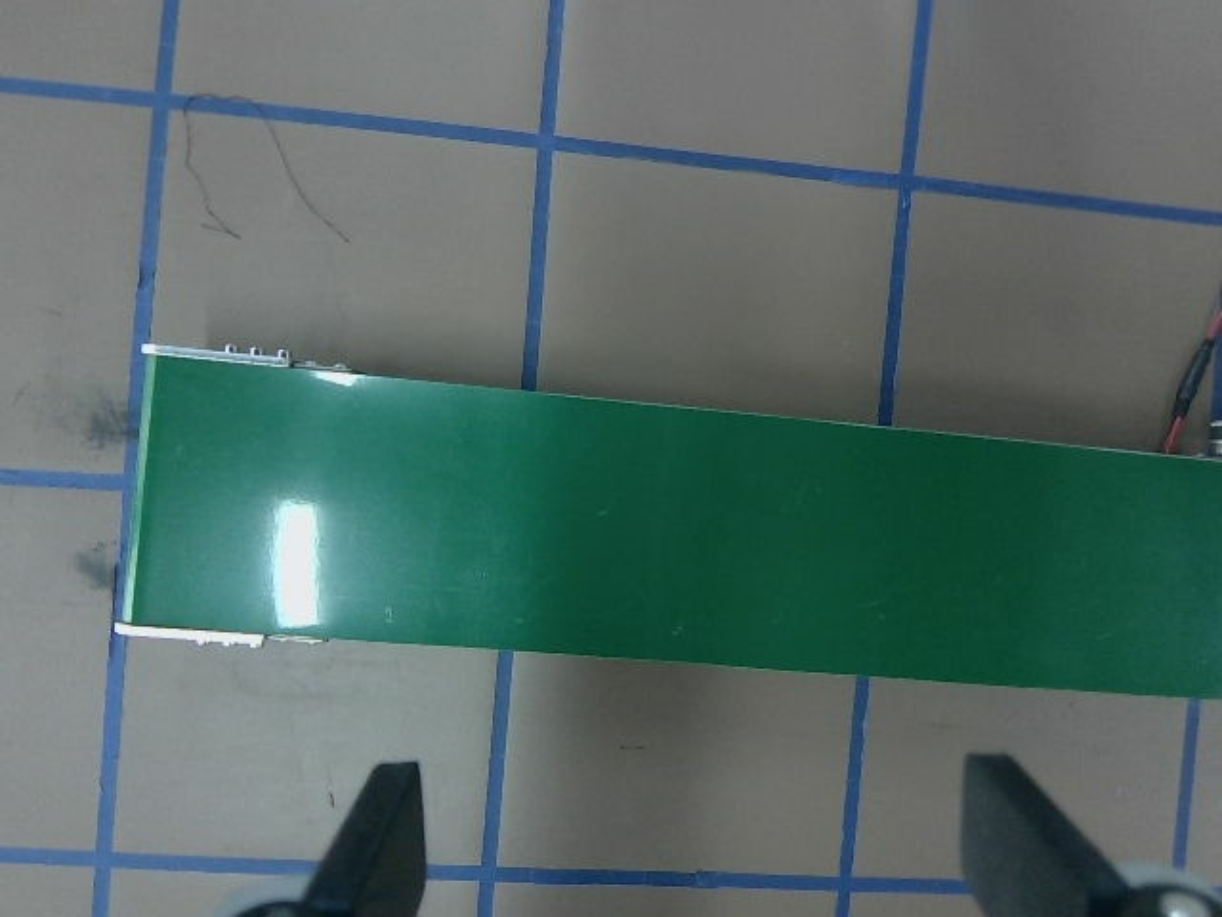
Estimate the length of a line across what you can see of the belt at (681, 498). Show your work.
Actual size ≈ 14.5 cm
Opposite edges: (671, 659), (688, 409)
Apparent size = √((688 - 671)² + (659 - 409)²) = 251 px
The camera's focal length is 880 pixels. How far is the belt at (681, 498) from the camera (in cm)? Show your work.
Distance = focal length × actual size / apparent size = 880 × 14.5 / 251 = 50.8 cm
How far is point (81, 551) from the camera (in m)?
0.550
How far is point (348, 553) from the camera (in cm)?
49.6
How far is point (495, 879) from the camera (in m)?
0.576
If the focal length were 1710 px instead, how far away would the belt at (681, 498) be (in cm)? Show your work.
Distance = focal length × actual size / apparent size = 1710 × 14.5 / 251 = 98.8 cm
